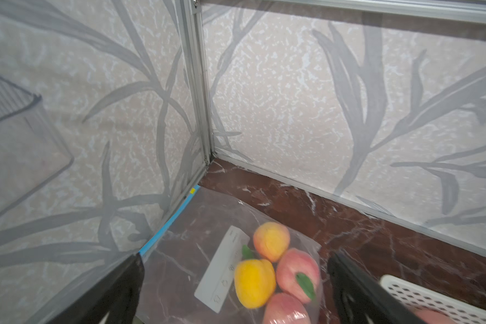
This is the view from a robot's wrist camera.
The side of the image the peach at pixel 271,235 must move toward to reach the white perforated basket at pixel 416,297 is the right.
For the peach at pixel 271,235 versus the white perforated basket at pixel 416,297 in the camera frame, the vertical direction is up.
